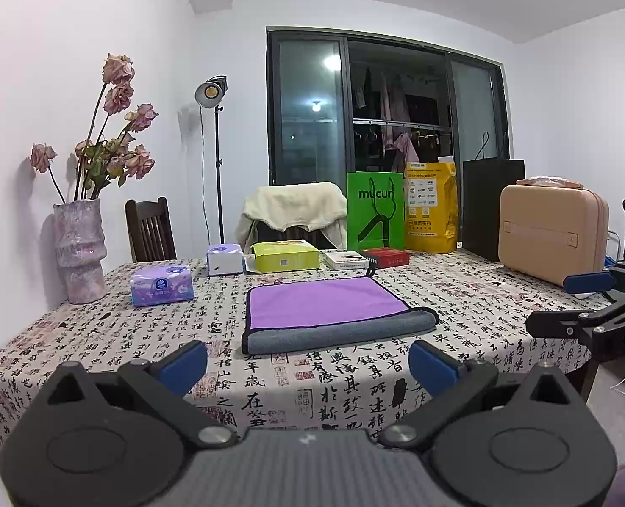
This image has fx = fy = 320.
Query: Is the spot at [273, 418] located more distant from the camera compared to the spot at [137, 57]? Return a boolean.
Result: False
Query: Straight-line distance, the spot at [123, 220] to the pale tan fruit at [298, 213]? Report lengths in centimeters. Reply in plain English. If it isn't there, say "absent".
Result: absent
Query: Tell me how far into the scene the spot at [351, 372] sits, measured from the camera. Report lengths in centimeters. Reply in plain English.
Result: Looking through the camera, the spot at [351, 372] is about 35.9 cm away.
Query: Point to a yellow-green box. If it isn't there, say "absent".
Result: [285, 256]
